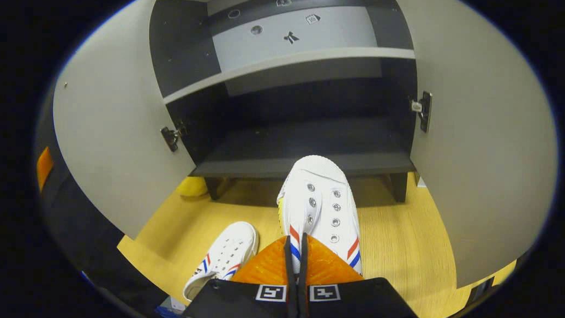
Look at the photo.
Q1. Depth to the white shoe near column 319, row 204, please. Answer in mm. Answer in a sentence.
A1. Judging by eye, the white shoe near column 319, row 204 is 150 mm from the camera.

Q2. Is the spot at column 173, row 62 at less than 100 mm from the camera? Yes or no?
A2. No

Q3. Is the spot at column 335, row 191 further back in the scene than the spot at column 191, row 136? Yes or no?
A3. No

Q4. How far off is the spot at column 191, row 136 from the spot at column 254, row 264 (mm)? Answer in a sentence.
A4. The Euclidean distance from the spot at column 254, row 264 to the spot at column 191, row 136 measures 389 mm.

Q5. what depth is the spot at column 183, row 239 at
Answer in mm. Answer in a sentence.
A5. Seen from the camera, the spot at column 183, row 239 lies at a depth of 343 mm.

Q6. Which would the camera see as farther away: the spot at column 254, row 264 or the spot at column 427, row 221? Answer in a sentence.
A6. Of the two, the spot at column 254, row 264 and the spot at column 427, row 221, the farther is the spot at column 427, row 221.

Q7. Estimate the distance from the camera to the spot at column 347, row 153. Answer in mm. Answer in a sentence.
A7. From where the picture was taken, the spot at column 347, row 153 is about 313 mm away.

